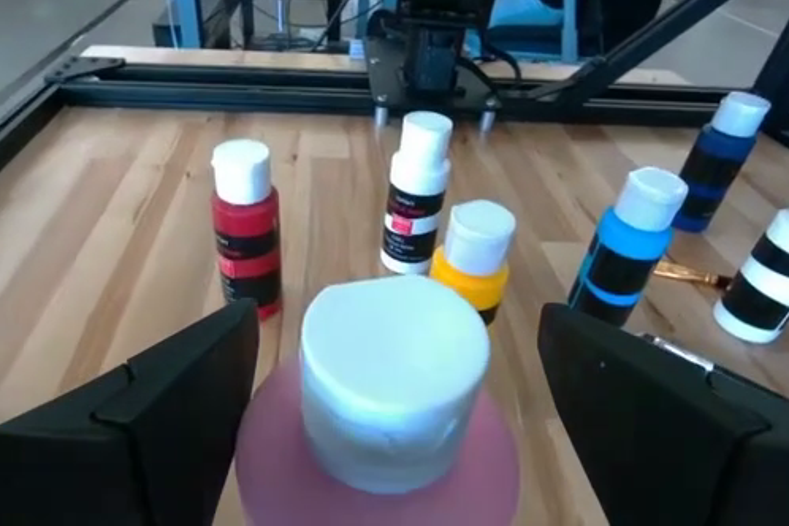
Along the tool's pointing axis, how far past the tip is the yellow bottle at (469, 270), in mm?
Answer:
101 millimetres
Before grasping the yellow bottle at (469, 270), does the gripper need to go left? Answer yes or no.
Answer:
no
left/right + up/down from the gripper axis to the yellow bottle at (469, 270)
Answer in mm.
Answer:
36 millimetres to the right and 27 millimetres down
